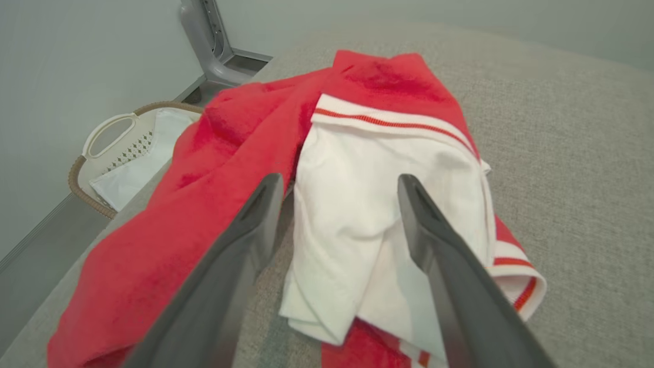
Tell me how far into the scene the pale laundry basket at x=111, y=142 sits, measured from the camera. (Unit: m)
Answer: Around 0.541 meters.
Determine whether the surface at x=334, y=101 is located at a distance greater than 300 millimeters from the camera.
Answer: No
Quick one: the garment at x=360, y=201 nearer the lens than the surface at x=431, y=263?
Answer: No
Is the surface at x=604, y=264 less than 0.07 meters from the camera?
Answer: No
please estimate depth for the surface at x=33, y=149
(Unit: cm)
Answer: It's about 43.4 centimeters away.
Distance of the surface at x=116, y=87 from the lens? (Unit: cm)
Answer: Around 52.3 centimeters.
